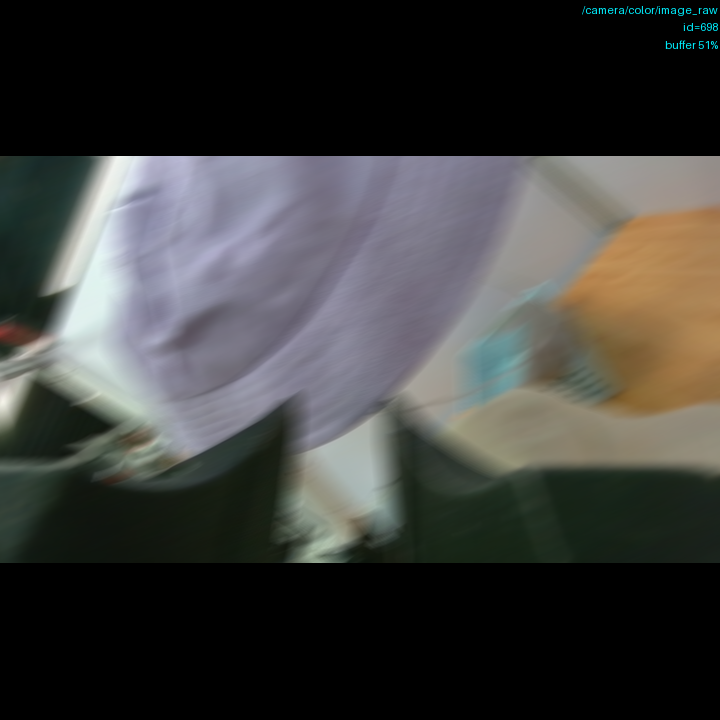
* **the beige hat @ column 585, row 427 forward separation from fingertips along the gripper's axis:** 18 millimeters
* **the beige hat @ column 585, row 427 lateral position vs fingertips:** right 132 millimeters
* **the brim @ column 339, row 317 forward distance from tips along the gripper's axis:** 36 millimeters
